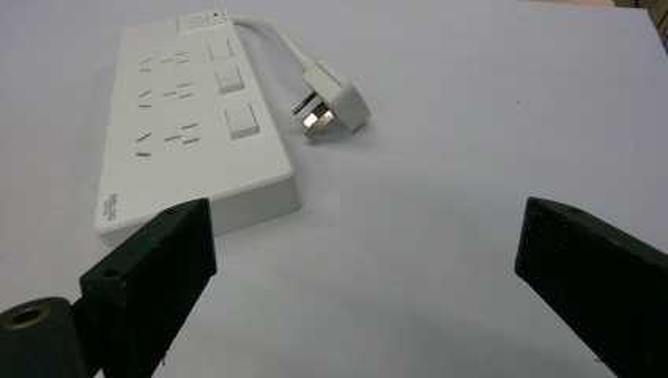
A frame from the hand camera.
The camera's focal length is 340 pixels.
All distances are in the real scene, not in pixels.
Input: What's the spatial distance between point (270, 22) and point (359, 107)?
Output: Just about 5.2 inches.
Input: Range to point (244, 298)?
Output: Approximately 5.5 inches.
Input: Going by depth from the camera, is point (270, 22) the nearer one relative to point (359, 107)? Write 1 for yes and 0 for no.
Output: 0
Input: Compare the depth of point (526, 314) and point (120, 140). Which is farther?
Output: Point (120, 140) lies farther out.
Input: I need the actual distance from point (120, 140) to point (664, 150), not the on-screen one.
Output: Looks like 11.3 inches.
